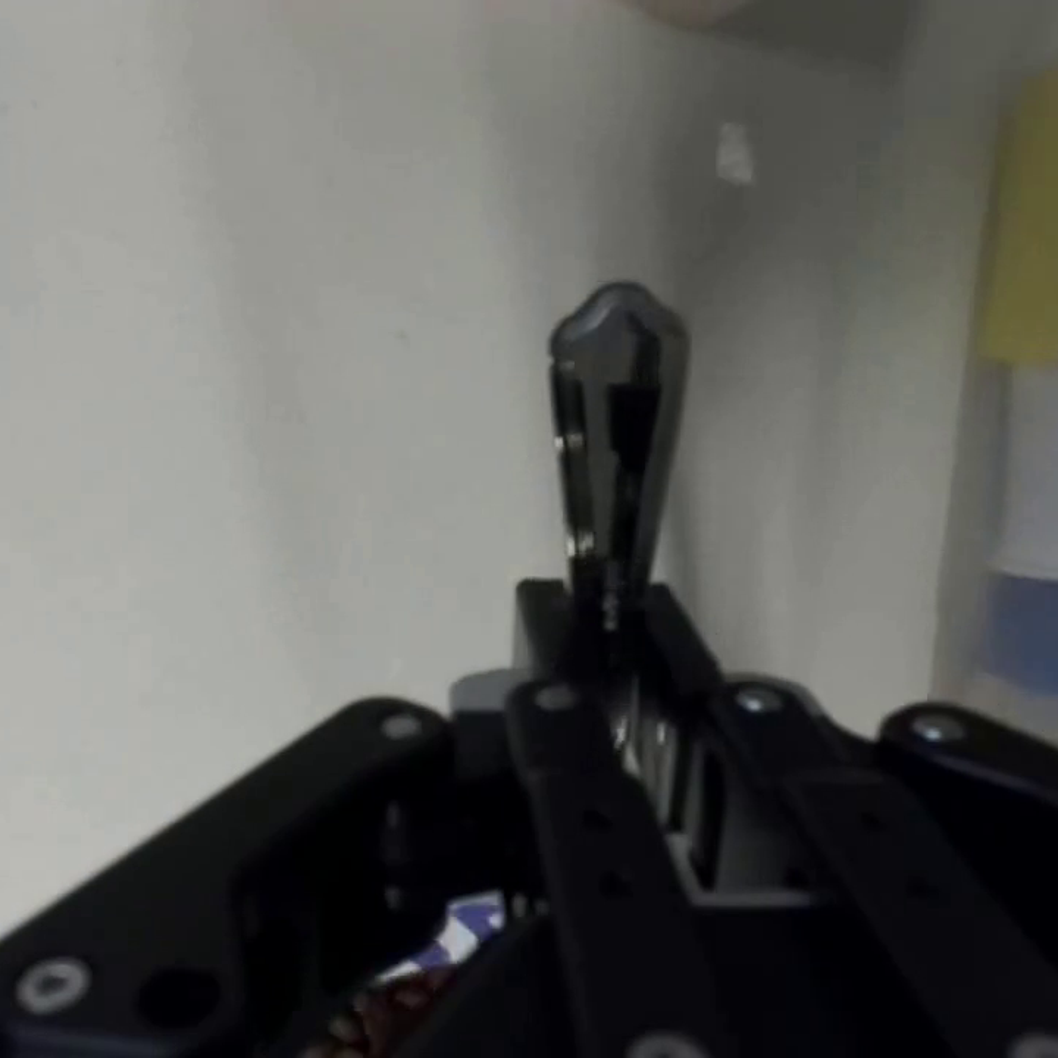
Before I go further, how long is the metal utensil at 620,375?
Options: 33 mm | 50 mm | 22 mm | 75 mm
50 mm
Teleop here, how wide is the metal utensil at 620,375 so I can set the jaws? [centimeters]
1.6 cm.
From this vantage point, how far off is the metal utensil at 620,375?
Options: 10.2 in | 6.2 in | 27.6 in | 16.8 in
6.2 in
